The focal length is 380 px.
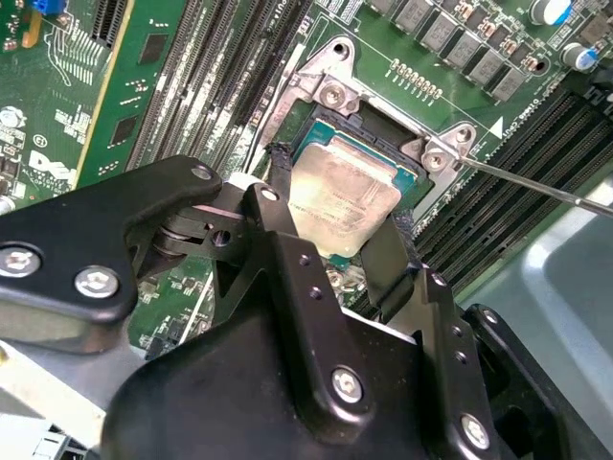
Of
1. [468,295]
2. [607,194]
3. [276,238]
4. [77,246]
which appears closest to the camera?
[77,246]

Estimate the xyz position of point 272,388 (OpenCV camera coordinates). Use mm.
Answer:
(-5, 26, 63)

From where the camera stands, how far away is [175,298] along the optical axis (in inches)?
7.64

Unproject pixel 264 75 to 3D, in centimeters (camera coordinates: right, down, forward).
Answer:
(-1.4, -5.3, 13.0)

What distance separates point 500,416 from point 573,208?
109 mm

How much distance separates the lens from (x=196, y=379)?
0.188 ft

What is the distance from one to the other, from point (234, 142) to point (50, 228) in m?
0.09

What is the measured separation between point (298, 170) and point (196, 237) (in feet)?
0.17

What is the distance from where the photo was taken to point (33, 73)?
0.13m

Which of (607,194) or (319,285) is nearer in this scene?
(319,285)

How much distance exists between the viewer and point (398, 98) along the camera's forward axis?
0.14 metres

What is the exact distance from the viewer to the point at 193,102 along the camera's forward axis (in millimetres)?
135

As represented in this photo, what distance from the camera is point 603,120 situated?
5.36 inches

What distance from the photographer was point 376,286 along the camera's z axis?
0.14 m

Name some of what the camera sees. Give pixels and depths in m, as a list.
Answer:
- cpu (344, 196): 0.145 m
- thin metal lever (541, 188): 0.108 m

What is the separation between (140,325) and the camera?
205mm

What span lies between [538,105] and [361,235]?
0.08 m

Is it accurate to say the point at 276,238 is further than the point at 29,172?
No
